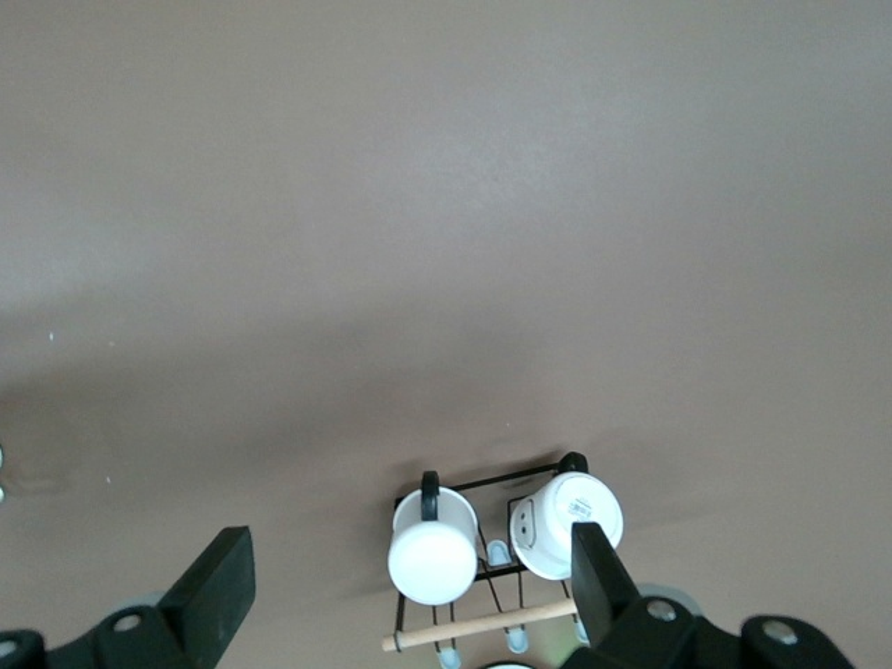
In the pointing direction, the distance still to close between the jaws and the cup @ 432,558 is 33 centimeters.
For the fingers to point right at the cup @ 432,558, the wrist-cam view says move down.
